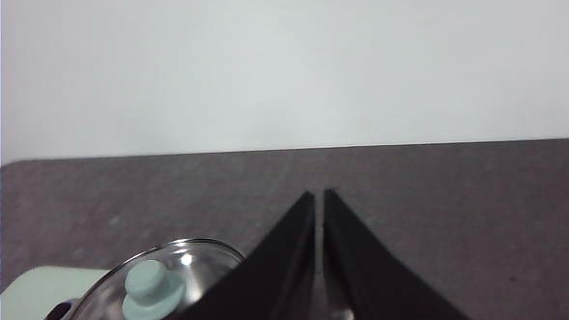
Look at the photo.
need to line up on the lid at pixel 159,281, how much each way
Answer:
Left 0.119 m, down 0.174 m.
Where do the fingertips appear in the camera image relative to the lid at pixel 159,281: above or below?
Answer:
Above.
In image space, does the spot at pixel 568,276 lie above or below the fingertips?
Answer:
Below.
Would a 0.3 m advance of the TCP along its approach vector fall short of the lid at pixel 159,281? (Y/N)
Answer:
N.
